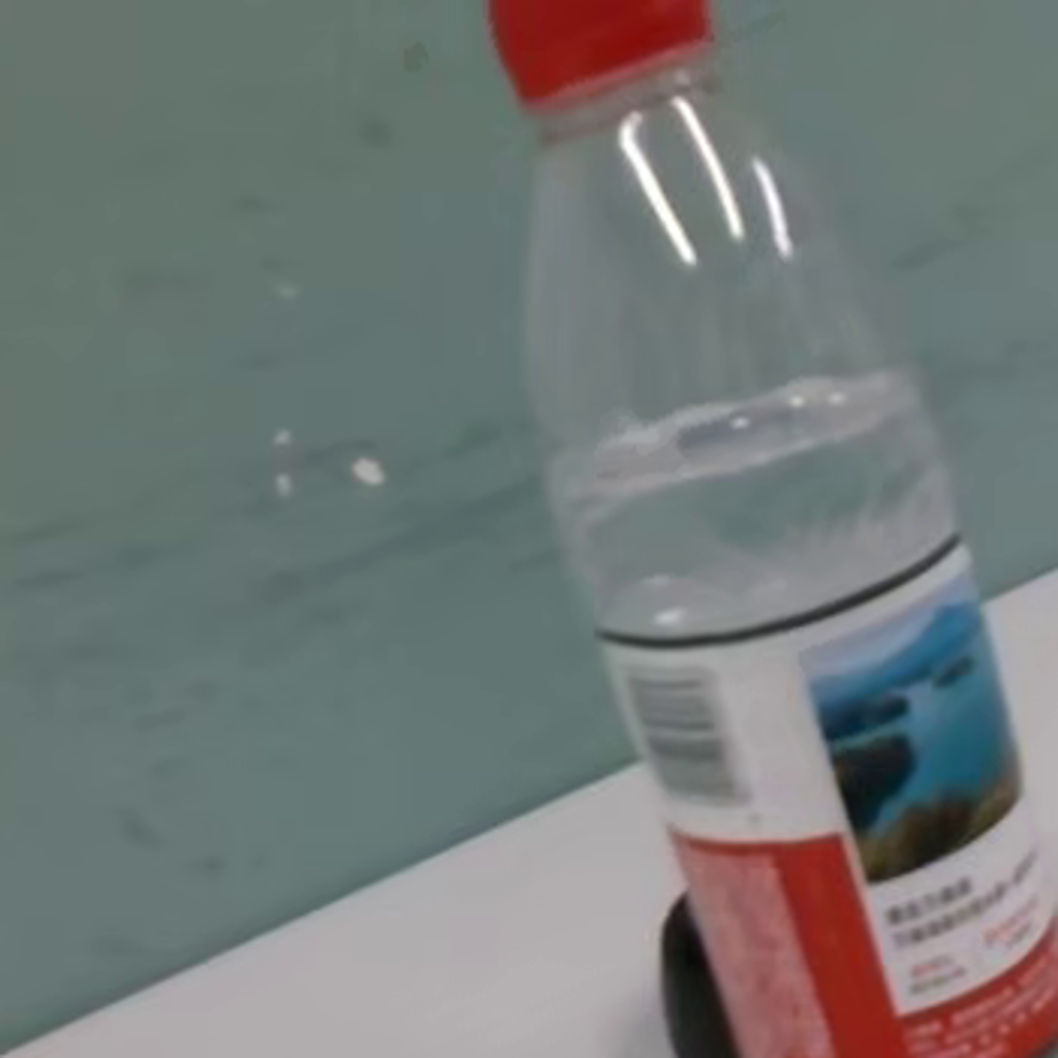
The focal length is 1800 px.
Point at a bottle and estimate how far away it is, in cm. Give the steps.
Pixel: (746, 459)
Endpoints: (612, 669), (964, 552)
Size in the image = sqrt((964 - 612)^2 + (669 - 552)^2) = 371 px
True size ≈ 6.1 cm
Depth = focal length * true size / size in the image = 1800 * 6.1 / 371 = 29.6 cm
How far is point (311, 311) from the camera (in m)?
0.544
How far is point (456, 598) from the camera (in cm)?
58.3
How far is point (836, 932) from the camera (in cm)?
30.1
